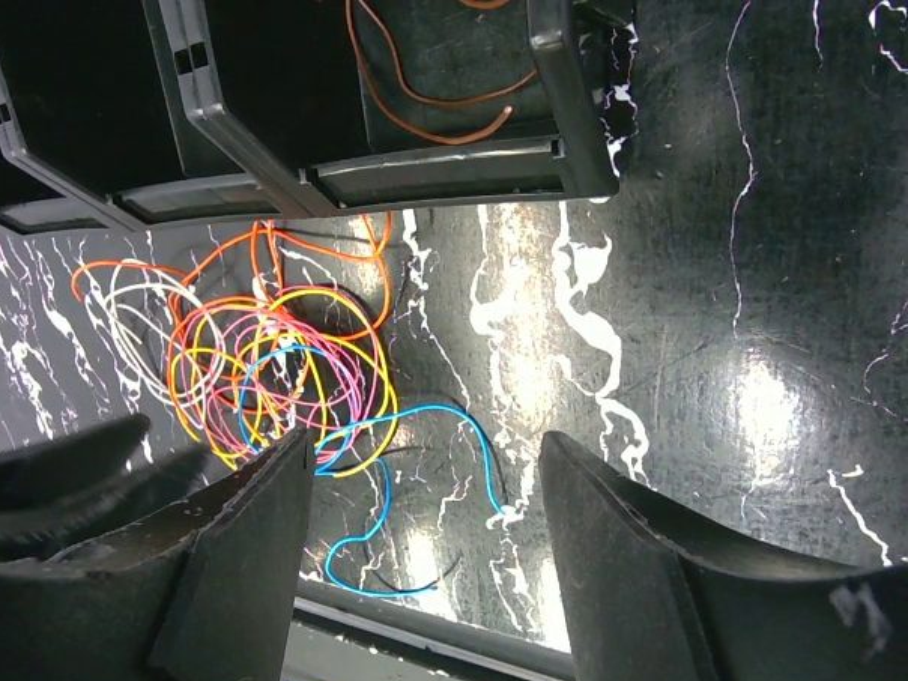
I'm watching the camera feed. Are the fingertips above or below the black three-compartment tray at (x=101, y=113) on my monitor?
Below.
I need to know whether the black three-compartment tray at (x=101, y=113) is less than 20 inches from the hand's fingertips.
Yes.
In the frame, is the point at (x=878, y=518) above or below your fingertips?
Below.
